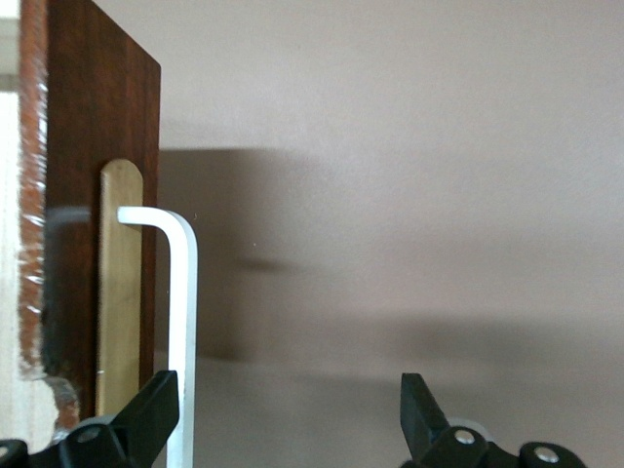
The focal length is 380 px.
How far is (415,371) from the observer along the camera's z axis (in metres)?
0.292

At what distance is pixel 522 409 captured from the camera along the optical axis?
0.930 ft

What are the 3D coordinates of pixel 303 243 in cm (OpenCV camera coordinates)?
(-0.9, 0.4, 30.1)

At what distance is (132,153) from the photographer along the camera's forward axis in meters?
0.171

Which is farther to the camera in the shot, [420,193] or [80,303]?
[420,193]

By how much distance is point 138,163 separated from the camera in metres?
0.176

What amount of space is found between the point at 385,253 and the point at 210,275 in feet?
0.471

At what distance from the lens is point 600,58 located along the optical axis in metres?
0.271

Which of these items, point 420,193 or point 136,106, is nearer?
point 136,106

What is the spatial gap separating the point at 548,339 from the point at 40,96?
331 mm

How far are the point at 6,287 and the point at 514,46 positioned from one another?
367mm

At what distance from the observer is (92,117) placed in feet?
0.477

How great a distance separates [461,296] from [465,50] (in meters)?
0.187

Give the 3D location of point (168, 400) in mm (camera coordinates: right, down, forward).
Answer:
(-55, 61, 140)

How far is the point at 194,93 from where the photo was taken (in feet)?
1.016

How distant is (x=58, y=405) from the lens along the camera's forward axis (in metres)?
0.140

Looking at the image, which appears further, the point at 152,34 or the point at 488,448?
the point at 152,34
